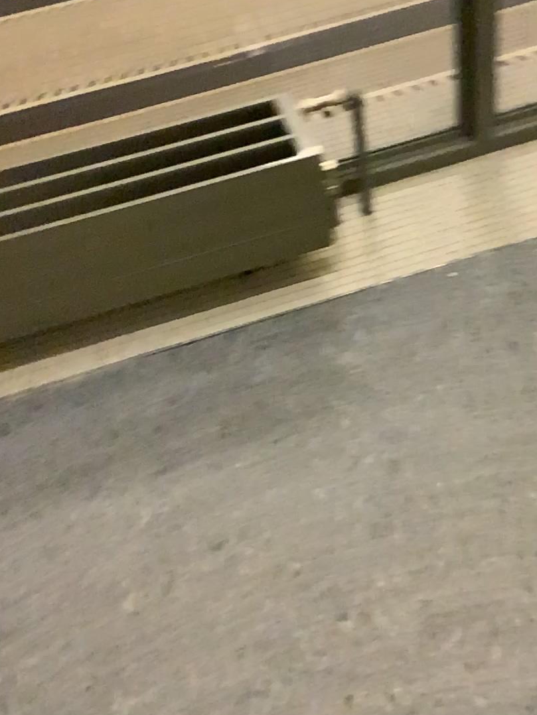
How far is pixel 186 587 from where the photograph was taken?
1545 millimetres

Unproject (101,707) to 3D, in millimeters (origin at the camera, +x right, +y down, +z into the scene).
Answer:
(-217, 459, 1447)

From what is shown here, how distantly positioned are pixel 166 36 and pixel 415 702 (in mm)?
1838

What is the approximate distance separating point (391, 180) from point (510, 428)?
67cm

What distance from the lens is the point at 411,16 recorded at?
253 centimetres

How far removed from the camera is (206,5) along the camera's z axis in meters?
2.72

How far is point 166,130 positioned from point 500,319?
70 centimetres

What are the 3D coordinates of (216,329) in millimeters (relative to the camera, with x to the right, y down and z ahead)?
(-92, -51, 1888)

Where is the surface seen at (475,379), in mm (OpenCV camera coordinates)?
(342, 36, 1727)

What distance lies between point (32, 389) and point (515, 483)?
0.83 meters

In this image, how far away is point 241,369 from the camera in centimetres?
182

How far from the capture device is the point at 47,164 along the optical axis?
1834 millimetres

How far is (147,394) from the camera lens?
181 cm

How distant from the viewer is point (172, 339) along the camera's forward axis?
74.5 inches

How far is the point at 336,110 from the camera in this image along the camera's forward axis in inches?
83.0

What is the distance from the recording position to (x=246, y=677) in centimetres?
144
